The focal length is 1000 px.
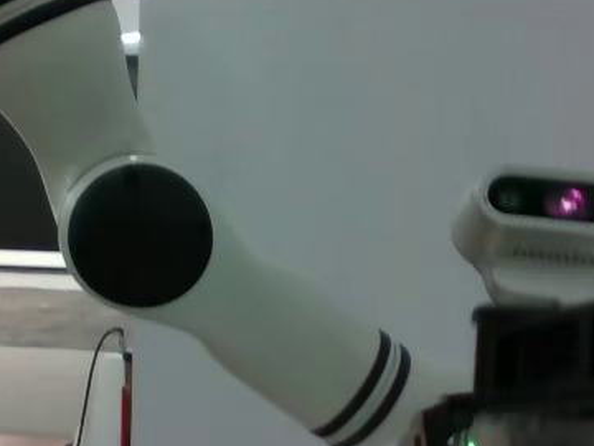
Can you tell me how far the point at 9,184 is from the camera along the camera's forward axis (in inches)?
176.98

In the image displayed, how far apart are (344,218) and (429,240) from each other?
68 millimetres

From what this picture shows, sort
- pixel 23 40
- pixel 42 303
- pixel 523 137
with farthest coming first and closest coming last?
pixel 42 303, pixel 523 137, pixel 23 40

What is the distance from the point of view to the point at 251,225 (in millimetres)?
799

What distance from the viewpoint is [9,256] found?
449.6 centimetres

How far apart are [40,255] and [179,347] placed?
12.528ft

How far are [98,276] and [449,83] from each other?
1.395ft

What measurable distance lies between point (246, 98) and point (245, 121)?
0.73 inches

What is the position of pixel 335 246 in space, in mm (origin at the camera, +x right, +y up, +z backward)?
(30, -19, -791)

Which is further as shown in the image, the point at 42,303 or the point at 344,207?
the point at 42,303

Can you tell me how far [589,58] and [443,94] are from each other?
0.11 m

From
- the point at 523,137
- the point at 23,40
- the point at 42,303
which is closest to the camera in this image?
the point at 23,40

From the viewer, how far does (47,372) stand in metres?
3.44

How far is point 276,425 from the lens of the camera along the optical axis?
800 mm

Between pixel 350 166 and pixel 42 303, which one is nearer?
pixel 350 166

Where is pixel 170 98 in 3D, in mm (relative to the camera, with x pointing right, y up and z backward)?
(-103, 102, -809)

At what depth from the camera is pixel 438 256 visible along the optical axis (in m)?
0.78

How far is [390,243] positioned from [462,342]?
3.65 inches

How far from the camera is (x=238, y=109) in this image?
80.0 centimetres

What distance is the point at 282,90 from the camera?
2.604 feet

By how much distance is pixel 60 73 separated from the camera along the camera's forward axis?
0.42 m

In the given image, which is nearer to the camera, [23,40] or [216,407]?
[23,40]

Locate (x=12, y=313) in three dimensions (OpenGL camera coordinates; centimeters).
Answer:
(-115.6, -36.6, -399.6)
